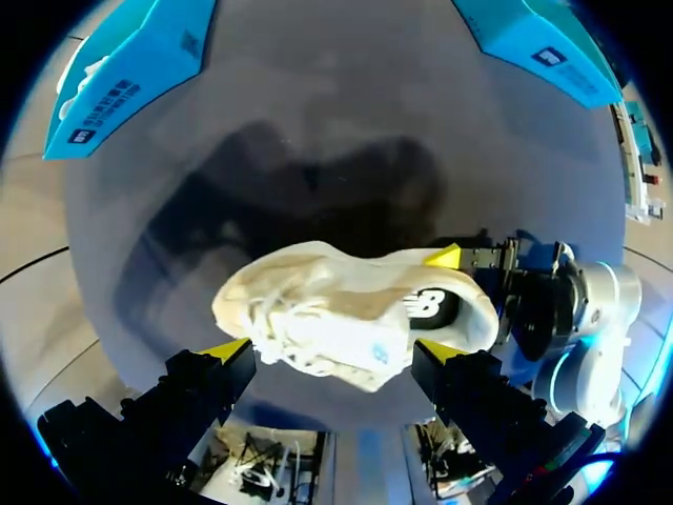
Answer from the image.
Prompt: what depth is the point at (x=176, y=201) at
Response: Approx. 23.7cm.

Prompt: How far away from the viewer does the insole at (x=426, y=308) sit?
Response: Approx. 21.9cm.

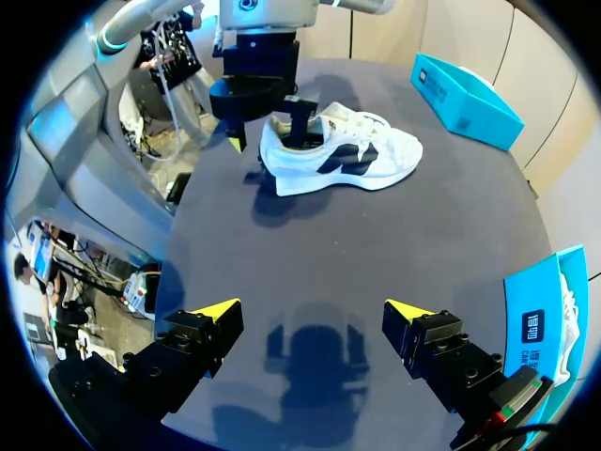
Prompt: what depth is the point at (x=377, y=87) at
Response: Approx. 50.3cm.

Prompt: How far away from the viewer does the point at (x=395, y=131) sit?
Response: Approx. 28.1cm.

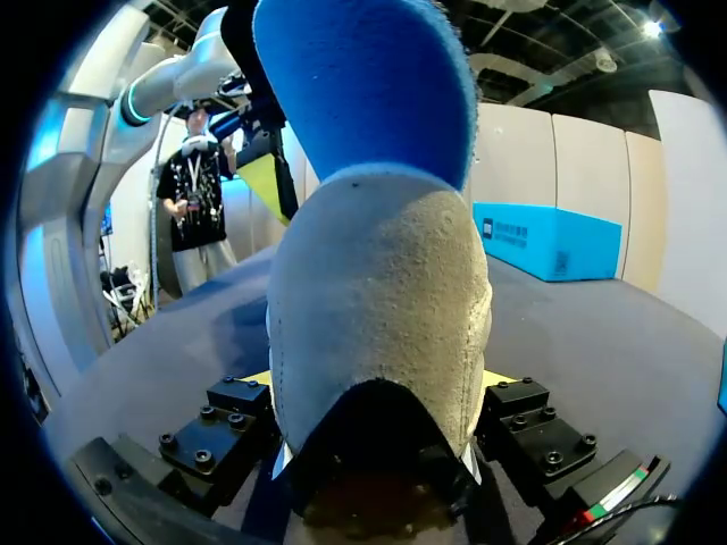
Prompt: what depth is the point at (x=231, y=252) at
Response: Approx. 134.7cm.

Prompt: How far away from the viewer does the point at (x=521, y=240) sit?
Response: Approx. 44.5cm.

